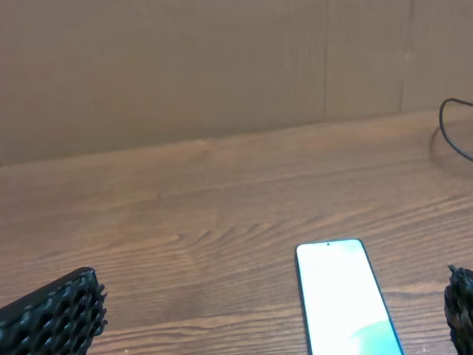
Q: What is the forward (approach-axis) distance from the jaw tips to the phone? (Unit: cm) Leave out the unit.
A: 14.1
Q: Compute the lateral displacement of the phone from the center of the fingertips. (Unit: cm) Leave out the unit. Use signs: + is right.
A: 7.6
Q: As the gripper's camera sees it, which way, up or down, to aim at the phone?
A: down
